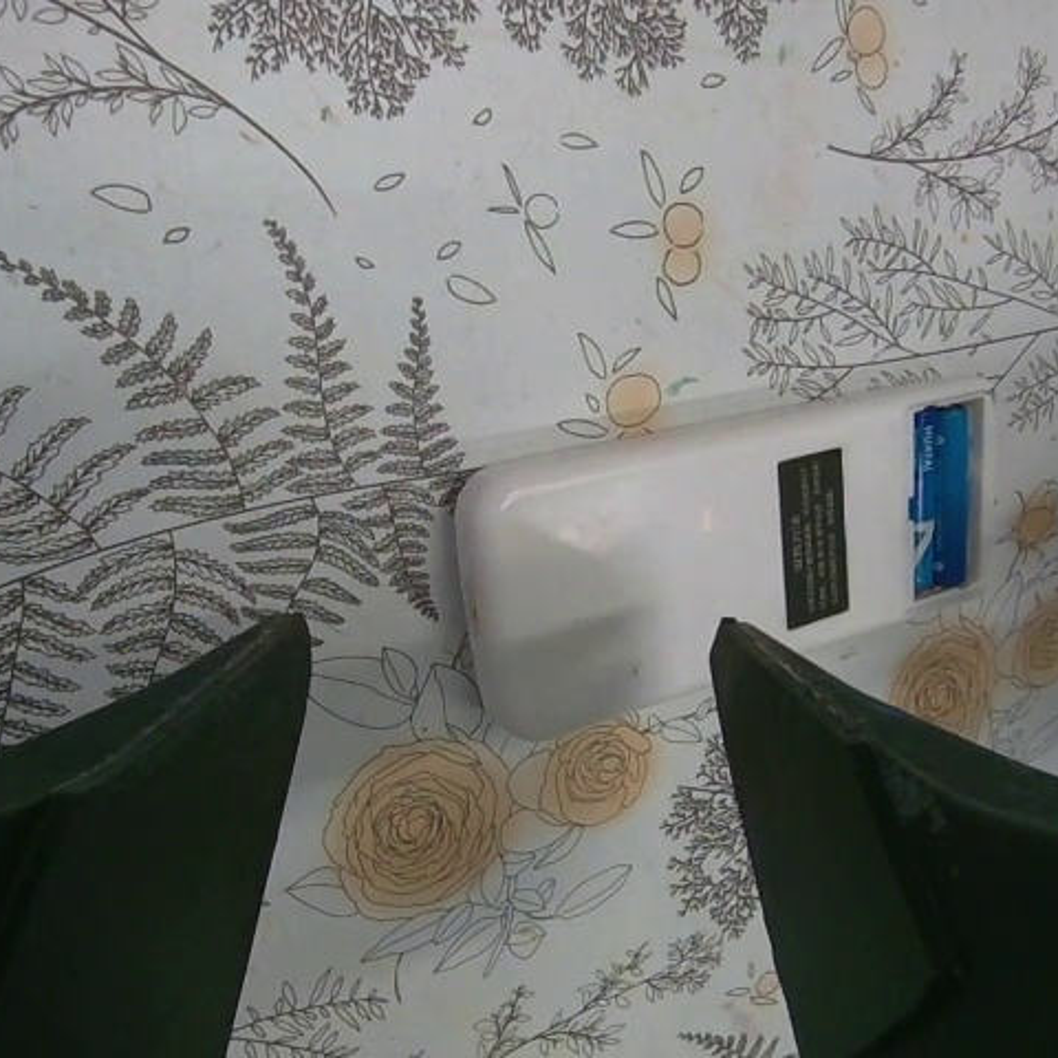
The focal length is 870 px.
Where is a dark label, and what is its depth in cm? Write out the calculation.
Position in the image: (812, 479)
Opposite edges: (809, 456), (818, 621)
Apparent size = √((818 − 809)² + (621 − 456)²) = 165 px
Actual size ≈ 3.6 cm
Distance from the camera = focal length × actual size ÷ apparent size = 870 × 3.6 ÷ 165 = 19.0 cm
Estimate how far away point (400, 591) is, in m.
0.167
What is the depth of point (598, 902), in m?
0.201
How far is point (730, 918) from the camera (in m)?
0.219
